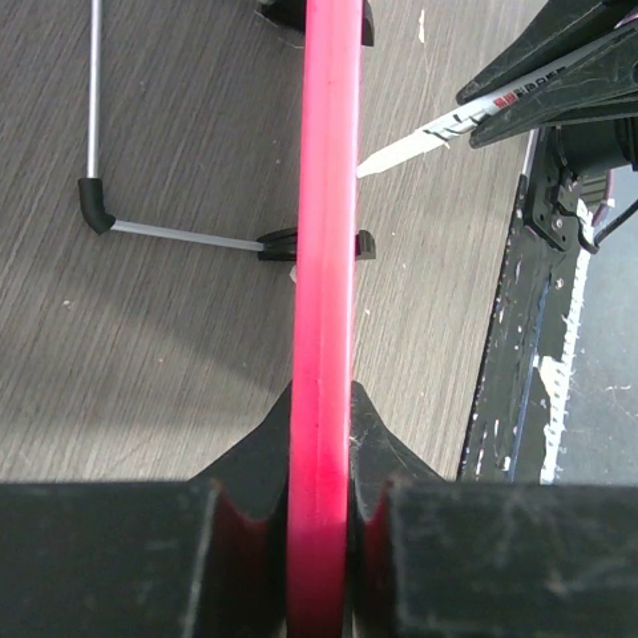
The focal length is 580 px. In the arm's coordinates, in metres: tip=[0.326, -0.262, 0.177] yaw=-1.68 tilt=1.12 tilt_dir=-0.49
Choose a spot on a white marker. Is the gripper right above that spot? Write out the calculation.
White marker: at (457, 120)
Spot straight below the gripper: (119, 388)
Offset right in the image ≈ 0.087 m
Offset up in the image ≈ 0.109 m
Image right, in the arm's axes = (cos(yaw), sin(yaw)) = (cos(-1.68), sin(-1.68)) = (-0.109, -0.994)
Image up, in the arm's axes = (-sin(yaw), cos(yaw)) = (0.994, -0.109)
Move = offset right × image right + offset up × image up = 0.087 × (-0.109, -0.994) + 0.109 × (0.994, -0.109) = (0.099, -0.098) m
Target = tip + move = (0.326, -0.262) + (0.099, -0.098) = (0.425, -0.360) m
Length of the move = √(0.099² + (-0.098)²) = 0.139 m
Lined up (within 0.02 m)? 0.139 ≥ 0.02, so no
